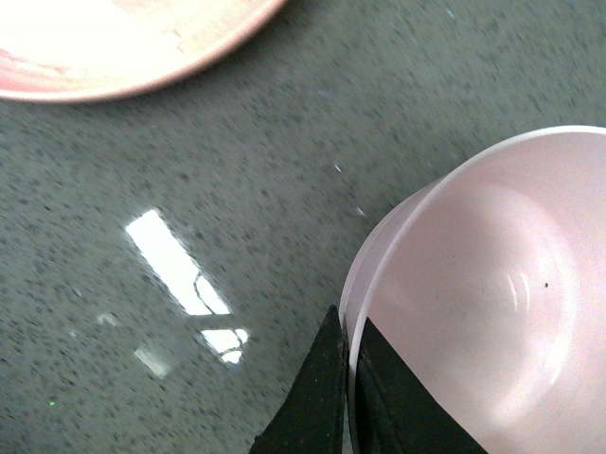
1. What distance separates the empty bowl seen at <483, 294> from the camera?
~14.5cm.
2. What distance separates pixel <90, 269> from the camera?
~16.2cm.
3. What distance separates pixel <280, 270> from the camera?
~16.6cm.
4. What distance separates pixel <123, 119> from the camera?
~16.6cm.
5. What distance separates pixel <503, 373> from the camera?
~14.3cm.
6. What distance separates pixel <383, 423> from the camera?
~6.5cm.
